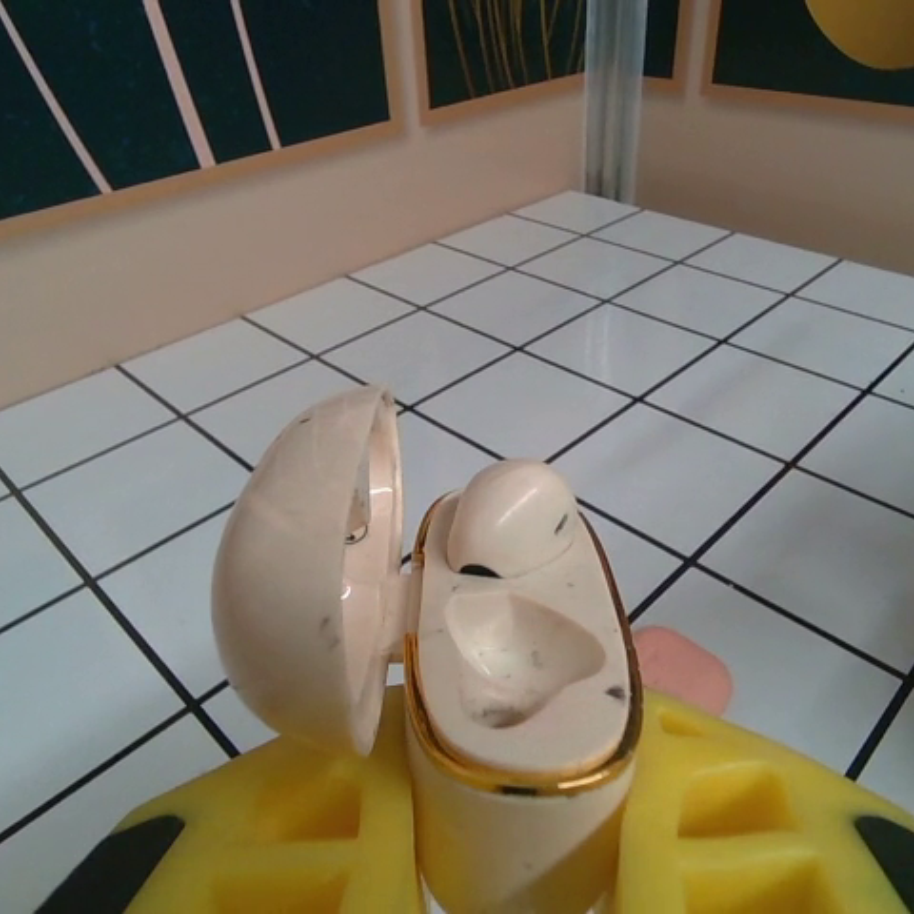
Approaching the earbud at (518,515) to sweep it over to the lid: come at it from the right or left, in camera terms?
Right
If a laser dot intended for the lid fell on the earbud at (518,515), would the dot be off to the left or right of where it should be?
Right
